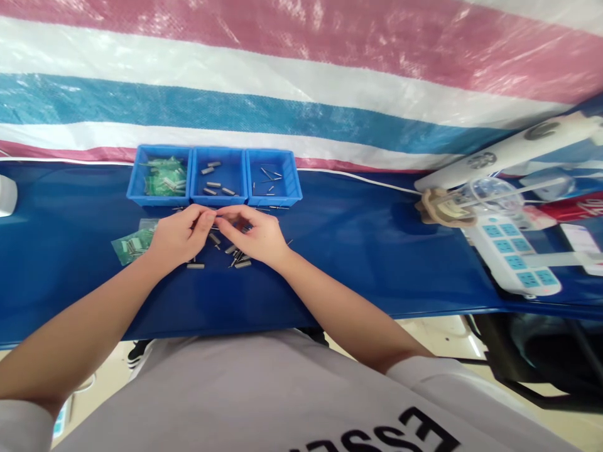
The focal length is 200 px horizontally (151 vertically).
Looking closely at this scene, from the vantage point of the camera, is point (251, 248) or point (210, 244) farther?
point (210, 244)

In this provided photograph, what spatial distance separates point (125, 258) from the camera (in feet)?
0.815

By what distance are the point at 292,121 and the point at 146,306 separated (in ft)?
1.558

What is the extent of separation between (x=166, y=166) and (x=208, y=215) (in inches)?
5.98

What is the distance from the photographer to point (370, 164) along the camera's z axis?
0.495 metres

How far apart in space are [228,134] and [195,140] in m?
0.062

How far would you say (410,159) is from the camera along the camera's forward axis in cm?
49.5

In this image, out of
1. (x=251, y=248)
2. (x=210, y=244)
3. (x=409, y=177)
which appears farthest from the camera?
(x=409, y=177)

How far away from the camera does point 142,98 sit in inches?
8.74

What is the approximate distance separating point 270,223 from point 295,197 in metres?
0.118

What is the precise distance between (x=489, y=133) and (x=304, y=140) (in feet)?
1.083

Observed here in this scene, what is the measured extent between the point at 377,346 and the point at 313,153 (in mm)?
440

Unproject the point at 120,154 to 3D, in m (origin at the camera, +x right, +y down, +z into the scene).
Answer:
(-0.339, -0.184, 0.294)

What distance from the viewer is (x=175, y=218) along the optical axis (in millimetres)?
226

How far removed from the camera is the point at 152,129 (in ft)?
0.903

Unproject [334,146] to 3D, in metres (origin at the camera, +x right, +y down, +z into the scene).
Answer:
(0.059, -0.214, 0.433)

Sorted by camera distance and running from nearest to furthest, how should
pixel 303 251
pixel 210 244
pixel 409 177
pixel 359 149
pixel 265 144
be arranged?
1. pixel 210 244
2. pixel 265 144
3. pixel 359 149
4. pixel 409 177
5. pixel 303 251

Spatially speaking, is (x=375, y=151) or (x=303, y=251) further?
(x=303, y=251)

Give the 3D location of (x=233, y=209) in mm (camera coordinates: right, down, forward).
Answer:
(-95, -31, 261)

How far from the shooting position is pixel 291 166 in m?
0.401

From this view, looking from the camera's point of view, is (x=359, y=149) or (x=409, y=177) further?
(x=409, y=177)

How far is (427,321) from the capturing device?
4.373 feet

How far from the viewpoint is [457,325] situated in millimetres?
1401
